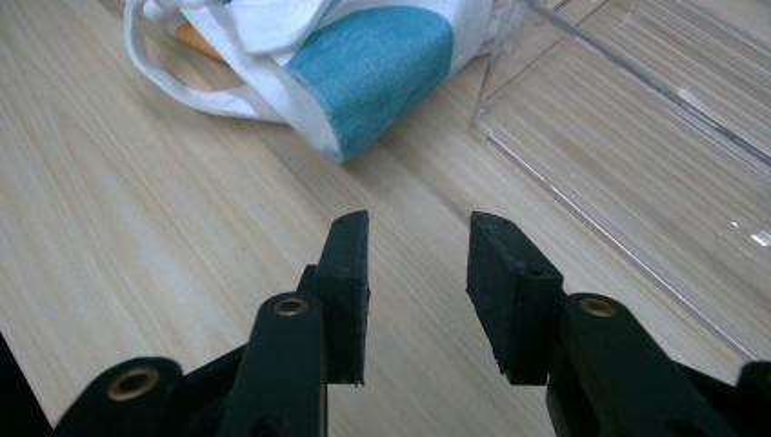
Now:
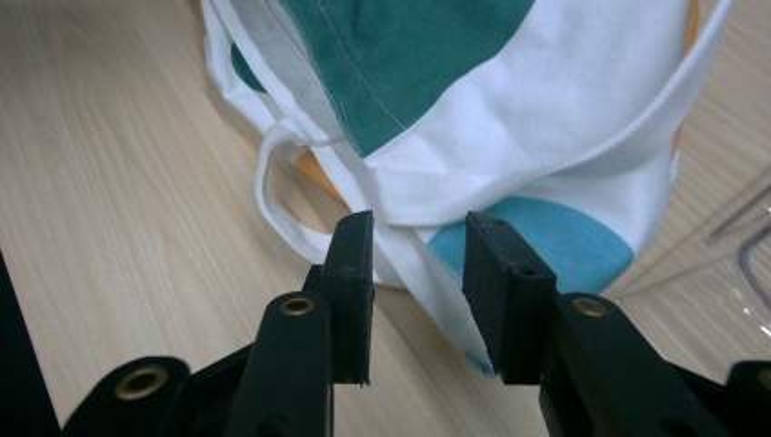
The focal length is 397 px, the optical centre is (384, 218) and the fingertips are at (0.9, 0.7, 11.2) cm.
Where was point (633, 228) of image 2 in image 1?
[450, 5]
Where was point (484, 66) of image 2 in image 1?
out of view
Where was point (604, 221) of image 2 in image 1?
[427, 5]
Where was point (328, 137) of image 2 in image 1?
out of view
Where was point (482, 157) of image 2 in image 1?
out of view
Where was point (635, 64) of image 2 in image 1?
out of view
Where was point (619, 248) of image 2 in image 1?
[438, 24]
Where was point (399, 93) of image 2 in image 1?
out of view
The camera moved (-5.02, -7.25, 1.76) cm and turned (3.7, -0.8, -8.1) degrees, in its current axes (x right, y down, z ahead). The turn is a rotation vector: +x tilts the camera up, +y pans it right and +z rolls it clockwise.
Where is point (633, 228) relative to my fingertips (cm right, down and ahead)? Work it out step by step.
Match in image 1: (450, 5)
Lens distortion: small
Corrected for the turn = (450, 5) rotated by (-3.7, 0.8, 8.1) degrees = (480, 48)
Disparity in y = 48 − 228 = -180 px
Pixels from centre = 48 − 218 = -170 px
Depth = (focal length × move down − pixels from centre × move ahead) ÷ disparity = (397 × (-7.25) − (-170) × 1.76) ÷ (-180) = (-2878.25 − (-299.2)) ÷ (-180) = -2579.05 ÷ (-180) = 14.3 cm
Right of the camera = (x − centre x) × depth ÷ focal length = (633 − 384) × 14.3 ÷ 397 = 9.0 cm
Down from the camera = (y − centre y) × depth ÷ focal length = (228 − 218) × 14.3 ÷ 397 = 0.4 cm
Offset = (right, down, depth) − fingertips = (9.0, 0.4, 14.3) − (0.9, 0.7, 11.2) = (8.1, -0.3, 3.1) cm
Between the fingers? no
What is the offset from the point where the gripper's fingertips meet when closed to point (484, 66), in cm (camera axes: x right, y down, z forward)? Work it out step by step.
Match in image 1: out of view, so can't triangulate
Depth ≈ 17.8 cm
Right of the camera = (x − centre x) × depth ÷ focal length = (484 − 384) × 17.8 ÷ 397 = 4.5 cm
Down from the camera = (y − centre y) × depth ÷ focal length = (66 − 218) × 17.8 ÷ 397 = -6.8 cm
Offset = (right, down, depth) − fingertips = (4.5, -6.8, 17.8) − (0.9, 0.7, 11.2) = (3.6, -7.5, 6.6) cm
Between the fingers? no
